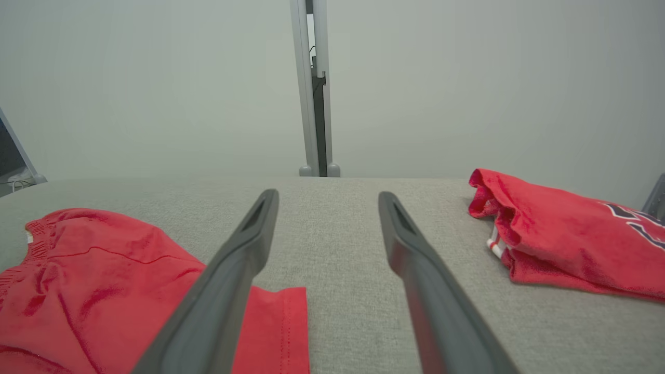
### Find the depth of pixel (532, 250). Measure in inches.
8.1 inches or so.

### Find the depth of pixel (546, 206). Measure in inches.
9.7 inches or so.

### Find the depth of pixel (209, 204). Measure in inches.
14.1 inches or so.

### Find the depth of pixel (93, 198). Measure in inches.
15.8 inches or so.

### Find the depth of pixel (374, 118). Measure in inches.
27.7 inches or so.

